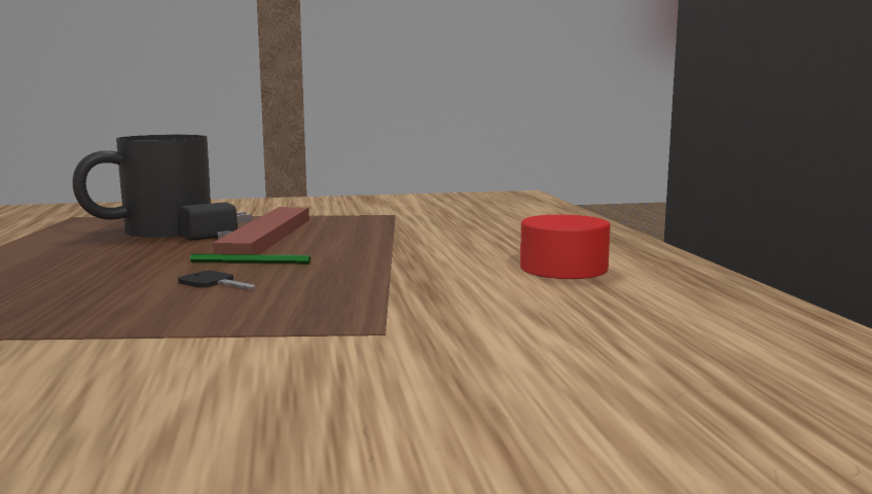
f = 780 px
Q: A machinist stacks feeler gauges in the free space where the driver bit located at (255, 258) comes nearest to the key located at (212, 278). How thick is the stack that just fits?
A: 3.2 centimeters
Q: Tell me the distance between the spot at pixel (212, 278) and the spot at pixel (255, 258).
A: 5.5 centimeters
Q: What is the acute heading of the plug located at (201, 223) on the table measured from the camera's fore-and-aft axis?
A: 54°
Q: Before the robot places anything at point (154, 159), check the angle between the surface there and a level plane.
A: 90°
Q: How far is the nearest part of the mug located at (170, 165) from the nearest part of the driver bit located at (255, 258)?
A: 10.0 centimeters
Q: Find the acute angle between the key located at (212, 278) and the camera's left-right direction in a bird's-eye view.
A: 33°
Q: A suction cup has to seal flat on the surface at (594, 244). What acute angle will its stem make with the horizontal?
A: 0°
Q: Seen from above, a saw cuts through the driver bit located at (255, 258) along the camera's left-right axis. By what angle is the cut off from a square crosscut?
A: 86°
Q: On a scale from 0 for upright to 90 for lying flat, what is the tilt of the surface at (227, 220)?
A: 0°
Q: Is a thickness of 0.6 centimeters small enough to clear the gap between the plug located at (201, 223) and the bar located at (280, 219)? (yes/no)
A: No
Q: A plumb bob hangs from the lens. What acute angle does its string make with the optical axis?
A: 78°
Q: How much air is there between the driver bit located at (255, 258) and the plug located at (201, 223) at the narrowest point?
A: 7.2 centimeters
